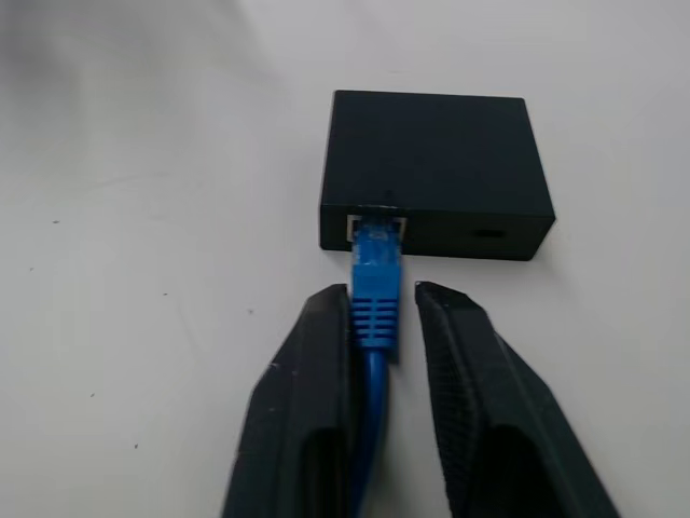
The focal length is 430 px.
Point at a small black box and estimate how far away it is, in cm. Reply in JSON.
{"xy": [449, 164], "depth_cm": 10.7}
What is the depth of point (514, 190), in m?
0.10
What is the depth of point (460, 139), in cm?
11.2
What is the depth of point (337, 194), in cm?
10.2
